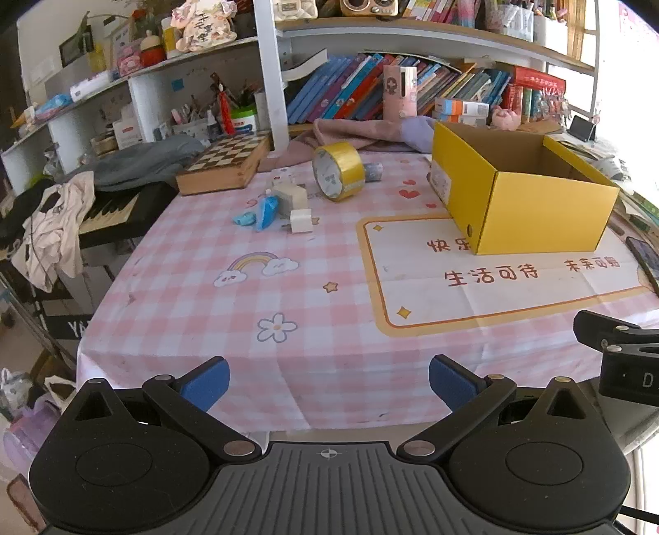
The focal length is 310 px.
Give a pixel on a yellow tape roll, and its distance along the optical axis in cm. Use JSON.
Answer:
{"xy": [338, 170], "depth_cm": 44.6}

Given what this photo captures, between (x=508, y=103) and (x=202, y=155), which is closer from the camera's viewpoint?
(x=202, y=155)

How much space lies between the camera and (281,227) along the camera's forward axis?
0.440 metres

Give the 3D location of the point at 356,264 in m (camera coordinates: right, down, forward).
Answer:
(0.031, -0.024, 0.368)

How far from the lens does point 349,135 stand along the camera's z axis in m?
0.646

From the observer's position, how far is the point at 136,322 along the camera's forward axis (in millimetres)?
318

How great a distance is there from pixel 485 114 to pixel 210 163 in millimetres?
712

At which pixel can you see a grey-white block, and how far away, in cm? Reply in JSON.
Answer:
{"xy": [290, 196], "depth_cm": 43.0}

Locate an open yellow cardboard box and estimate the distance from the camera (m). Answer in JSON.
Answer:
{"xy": [531, 214], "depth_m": 0.319}

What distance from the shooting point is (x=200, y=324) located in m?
0.313

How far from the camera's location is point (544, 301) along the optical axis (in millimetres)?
301

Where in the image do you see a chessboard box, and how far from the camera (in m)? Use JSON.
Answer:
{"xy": [224, 163], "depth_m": 0.545}

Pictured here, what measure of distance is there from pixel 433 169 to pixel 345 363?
382mm

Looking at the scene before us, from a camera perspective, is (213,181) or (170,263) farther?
(213,181)

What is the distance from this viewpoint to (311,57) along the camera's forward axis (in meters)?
0.600

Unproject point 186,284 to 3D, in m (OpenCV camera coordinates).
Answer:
(-0.183, 0.001, 0.362)

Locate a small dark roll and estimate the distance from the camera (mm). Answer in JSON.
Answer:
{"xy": [372, 172], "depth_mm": 519}

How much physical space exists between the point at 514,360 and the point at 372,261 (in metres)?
0.204

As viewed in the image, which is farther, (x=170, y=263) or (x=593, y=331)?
(x=170, y=263)

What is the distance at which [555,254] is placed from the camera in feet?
1.180

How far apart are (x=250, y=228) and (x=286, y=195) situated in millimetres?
73

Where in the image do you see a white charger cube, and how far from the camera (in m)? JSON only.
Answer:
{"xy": [301, 221], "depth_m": 0.412}

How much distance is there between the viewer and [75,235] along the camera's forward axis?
1.634 feet
